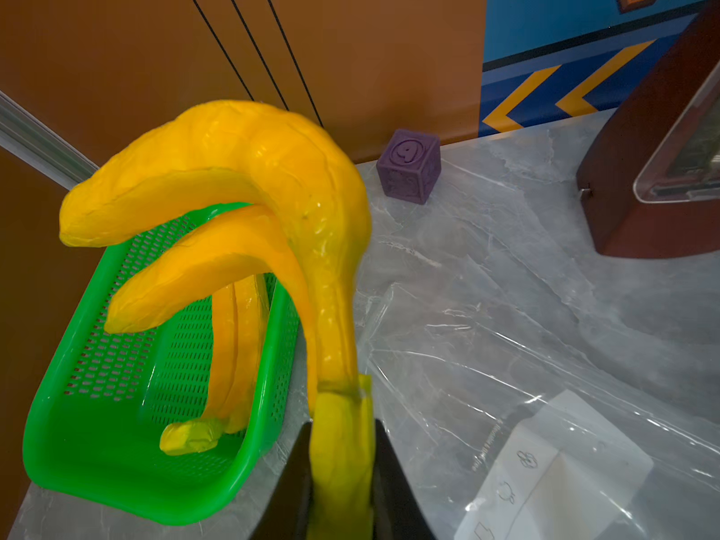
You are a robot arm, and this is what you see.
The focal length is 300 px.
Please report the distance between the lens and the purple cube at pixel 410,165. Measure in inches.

Around 14 in.

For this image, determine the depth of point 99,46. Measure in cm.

33 cm or so.

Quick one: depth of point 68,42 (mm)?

I'd estimate 327 mm.

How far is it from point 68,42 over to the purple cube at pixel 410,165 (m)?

Somewhere around 0.42 m.

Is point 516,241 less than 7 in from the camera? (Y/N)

N.

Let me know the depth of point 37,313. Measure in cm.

About 42 cm from the camera.

